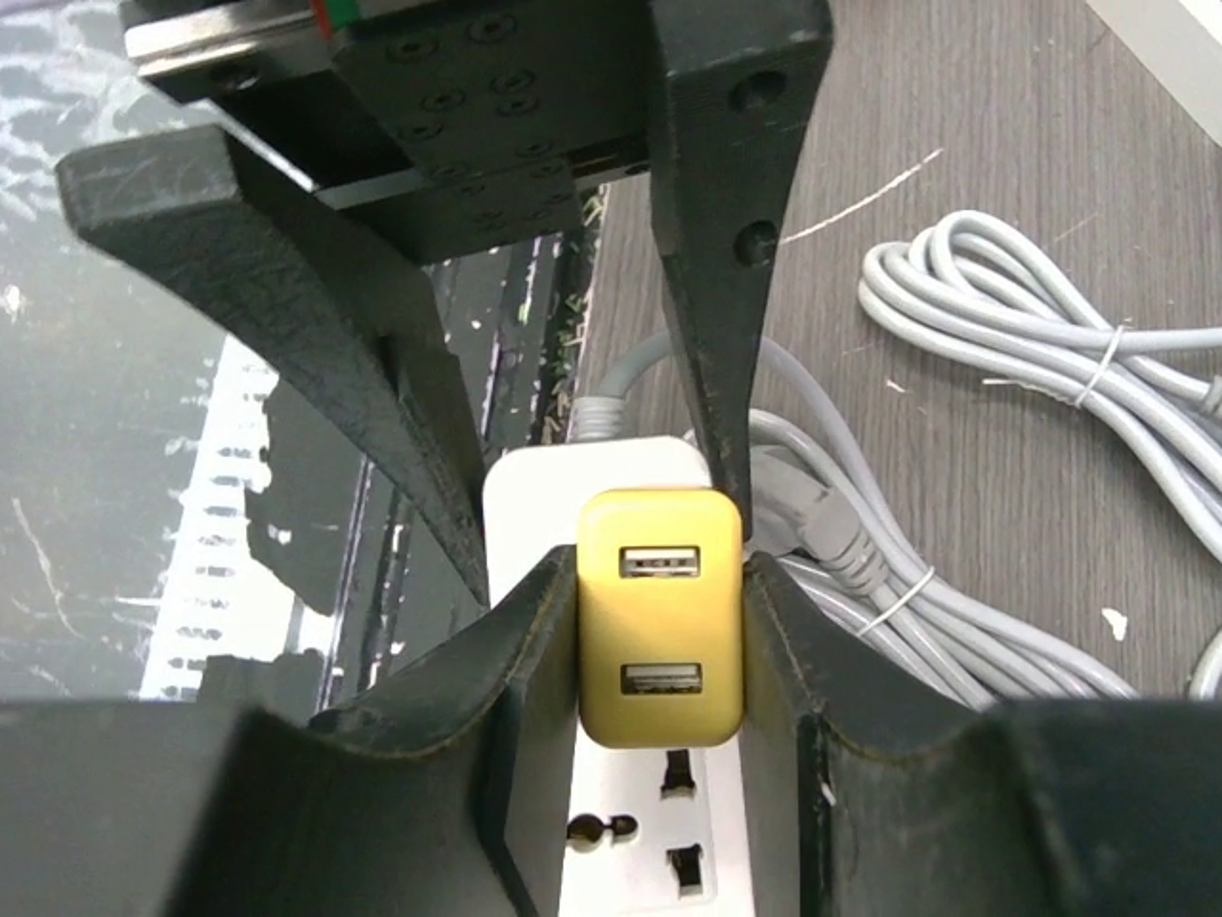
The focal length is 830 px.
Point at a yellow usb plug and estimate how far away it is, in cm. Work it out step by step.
Pixel: (659, 535)
Endpoints: (658, 489), (662, 745)
Apparent span = √((662 − 658)² + (745 − 489)²) = 256 px
Real span ≈ 3.9 cm
Distance from the camera = focal length × real span / apparent span = 830 × 3.9 / 256 = 12.6 cm
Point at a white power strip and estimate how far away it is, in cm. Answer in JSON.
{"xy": [627, 877], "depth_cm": 16.3}
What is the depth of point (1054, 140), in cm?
31.1
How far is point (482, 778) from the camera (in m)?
0.069
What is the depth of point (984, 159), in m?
0.312
